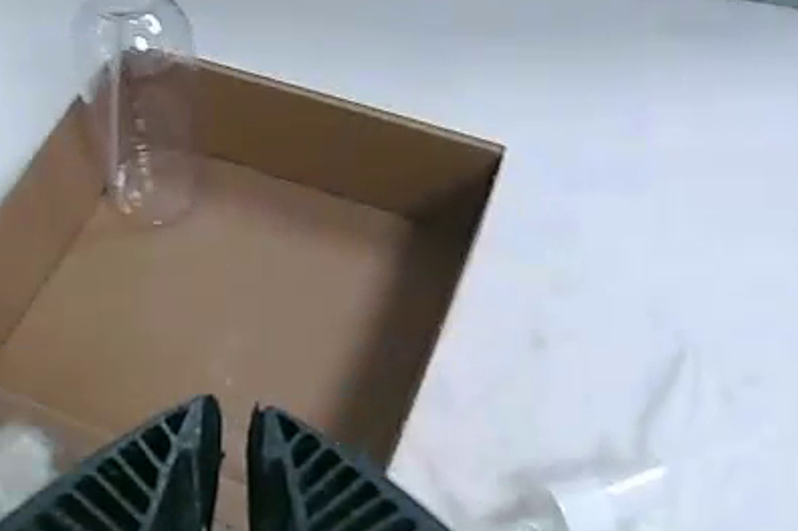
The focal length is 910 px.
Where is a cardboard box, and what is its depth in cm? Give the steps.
Pixel: (221, 287)
Opposite edges: (14, 188), (425, 368)
Apparent span = √((425 - 14)² + (368 - 188)²) = 449 px
True span ≈ 15.9 cm
Distance from the camera = focal length × true span / apparent span = 910 × 15.9 / 449 = 32.2 cm
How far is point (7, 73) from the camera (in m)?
0.408
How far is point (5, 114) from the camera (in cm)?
39.6
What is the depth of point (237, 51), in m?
0.416
